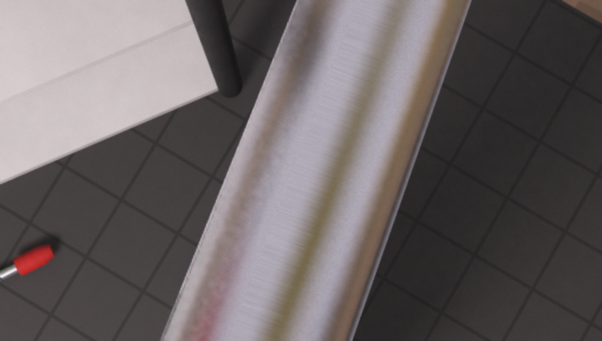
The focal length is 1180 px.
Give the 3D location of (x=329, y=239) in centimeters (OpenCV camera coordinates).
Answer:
(1.0, 2.5, 43.1)

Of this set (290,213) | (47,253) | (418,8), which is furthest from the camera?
(47,253)

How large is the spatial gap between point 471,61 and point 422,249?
13.4cm

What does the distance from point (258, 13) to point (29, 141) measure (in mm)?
179

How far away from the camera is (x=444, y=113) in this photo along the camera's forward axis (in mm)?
808

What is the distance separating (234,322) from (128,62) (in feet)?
1.365

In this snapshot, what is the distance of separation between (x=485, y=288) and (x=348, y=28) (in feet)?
1.255

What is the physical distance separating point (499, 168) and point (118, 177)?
0.260 meters

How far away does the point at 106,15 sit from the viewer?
60.6cm

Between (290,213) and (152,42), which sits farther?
(152,42)

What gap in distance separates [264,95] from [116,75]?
35.8 cm

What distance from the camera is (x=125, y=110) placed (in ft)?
2.620

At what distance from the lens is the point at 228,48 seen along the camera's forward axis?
0.669 meters

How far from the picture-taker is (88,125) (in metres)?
0.797

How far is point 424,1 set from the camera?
1.519 feet

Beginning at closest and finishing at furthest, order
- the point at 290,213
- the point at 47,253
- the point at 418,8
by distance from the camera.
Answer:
the point at 290,213 → the point at 418,8 → the point at 47,253

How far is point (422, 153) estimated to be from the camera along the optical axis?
80.5 centimetres

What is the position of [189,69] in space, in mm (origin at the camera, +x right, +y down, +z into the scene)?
(-76, -68, 802)

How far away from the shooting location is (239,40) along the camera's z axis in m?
0.814

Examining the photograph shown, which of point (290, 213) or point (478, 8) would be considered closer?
point (290, 213)

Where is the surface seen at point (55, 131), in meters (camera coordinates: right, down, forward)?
(-0.166, -0.027, 0.797)

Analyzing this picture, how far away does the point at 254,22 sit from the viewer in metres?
0.815
